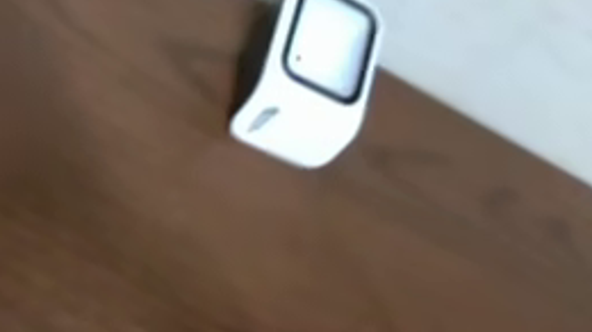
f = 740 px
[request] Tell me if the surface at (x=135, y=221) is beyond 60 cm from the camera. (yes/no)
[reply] no
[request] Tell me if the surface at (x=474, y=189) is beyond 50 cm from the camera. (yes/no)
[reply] yes
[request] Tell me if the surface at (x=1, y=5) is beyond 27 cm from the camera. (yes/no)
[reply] yes
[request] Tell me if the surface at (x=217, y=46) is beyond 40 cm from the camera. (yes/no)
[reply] yes
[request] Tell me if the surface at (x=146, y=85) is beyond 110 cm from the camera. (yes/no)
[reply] no
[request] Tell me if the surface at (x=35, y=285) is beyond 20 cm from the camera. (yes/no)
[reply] yes
